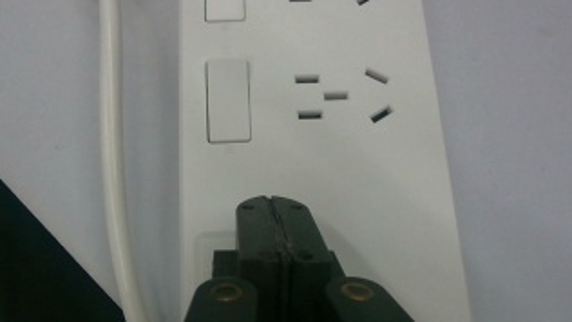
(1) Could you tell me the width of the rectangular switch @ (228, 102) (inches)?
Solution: around 0.5 inches
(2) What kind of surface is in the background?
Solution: It is a plain, pale grey surface.
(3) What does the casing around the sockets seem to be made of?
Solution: It seems to be made of plastic.
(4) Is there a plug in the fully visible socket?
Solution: No, it's empty.
